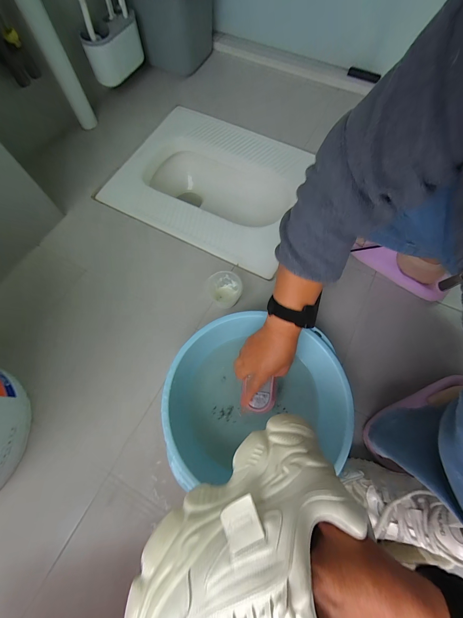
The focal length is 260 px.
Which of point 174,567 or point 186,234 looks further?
point 186,234

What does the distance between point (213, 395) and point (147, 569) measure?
0.897ft

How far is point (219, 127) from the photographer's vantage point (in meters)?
0.77

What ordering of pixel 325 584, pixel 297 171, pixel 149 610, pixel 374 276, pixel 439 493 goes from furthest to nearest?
pixel 297 171, pixel 374 276, pixel 439 493, pixel 149 610, pixel 325 584

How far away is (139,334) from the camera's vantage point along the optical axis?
1.910 ft

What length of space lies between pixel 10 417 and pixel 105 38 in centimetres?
98.0

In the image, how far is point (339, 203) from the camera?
261 mm

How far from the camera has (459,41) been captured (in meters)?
0.16

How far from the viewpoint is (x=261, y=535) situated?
0.22 meters

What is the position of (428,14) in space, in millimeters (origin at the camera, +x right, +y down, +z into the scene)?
(603, -900, 792)

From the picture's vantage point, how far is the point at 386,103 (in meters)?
0.20

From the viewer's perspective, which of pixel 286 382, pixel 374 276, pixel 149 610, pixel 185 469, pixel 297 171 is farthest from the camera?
pixel 297 171

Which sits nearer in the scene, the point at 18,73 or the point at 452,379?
the point at 452,379

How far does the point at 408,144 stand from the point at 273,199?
648 mm

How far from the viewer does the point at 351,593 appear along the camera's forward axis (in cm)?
19.0

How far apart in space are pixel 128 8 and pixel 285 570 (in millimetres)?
1183

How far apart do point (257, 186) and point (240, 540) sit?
0.81 metres

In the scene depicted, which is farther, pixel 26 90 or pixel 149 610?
pixel 26 90

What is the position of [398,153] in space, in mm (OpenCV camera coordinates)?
(132, -123, 205)

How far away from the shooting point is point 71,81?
2.312 ft

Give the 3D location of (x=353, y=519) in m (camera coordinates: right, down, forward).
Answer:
(0.105, 0.180, 0.221)

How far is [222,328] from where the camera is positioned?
471 millimetres

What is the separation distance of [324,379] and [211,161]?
69.5 centimetres
